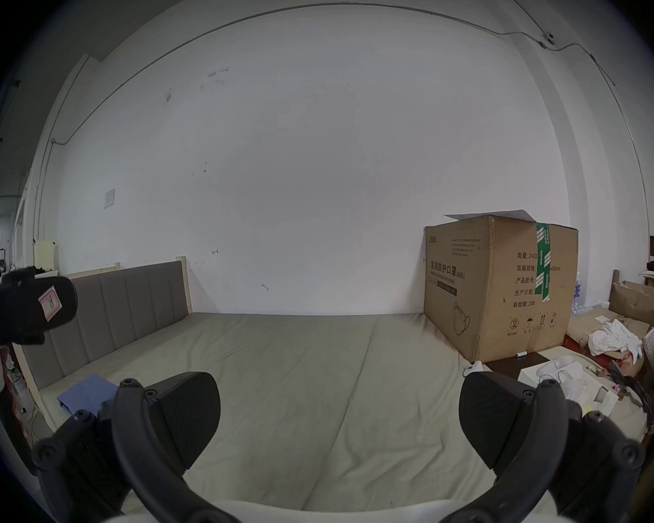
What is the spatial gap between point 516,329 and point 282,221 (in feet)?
3.974

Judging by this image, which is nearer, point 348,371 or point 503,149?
point 348,371

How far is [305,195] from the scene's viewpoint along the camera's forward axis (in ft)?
3.843

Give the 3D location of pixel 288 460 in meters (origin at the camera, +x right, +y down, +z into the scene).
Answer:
(-0.078, 0.372, 0.284)

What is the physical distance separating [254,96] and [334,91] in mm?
545

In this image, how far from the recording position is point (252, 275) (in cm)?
123.2

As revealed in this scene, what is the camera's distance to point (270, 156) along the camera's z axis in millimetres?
1171

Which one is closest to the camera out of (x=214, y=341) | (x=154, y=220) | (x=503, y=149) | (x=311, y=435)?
(x=311, y=435)

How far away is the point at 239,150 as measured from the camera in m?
1.183

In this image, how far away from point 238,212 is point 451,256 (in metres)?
1.163

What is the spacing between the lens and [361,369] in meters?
0.619

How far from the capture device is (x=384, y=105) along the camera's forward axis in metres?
1.078

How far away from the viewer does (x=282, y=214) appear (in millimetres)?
1191

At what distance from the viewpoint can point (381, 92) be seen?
1.070 m

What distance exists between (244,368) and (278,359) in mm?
124

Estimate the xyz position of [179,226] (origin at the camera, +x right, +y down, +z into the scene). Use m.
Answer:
(-1.019, -0.252, 1.258)

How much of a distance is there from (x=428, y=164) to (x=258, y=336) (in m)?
1.287

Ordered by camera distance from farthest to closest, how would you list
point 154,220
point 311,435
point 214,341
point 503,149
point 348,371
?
point 154,220
point 503,149
point 214,341
point 348,371
point 311,435

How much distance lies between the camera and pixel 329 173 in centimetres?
115.0

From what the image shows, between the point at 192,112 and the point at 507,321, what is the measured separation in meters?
2.218

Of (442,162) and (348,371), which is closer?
(348,371)

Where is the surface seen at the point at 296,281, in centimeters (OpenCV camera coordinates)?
(-17.6, 11.5, 121.2)

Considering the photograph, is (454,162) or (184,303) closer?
(454,162)
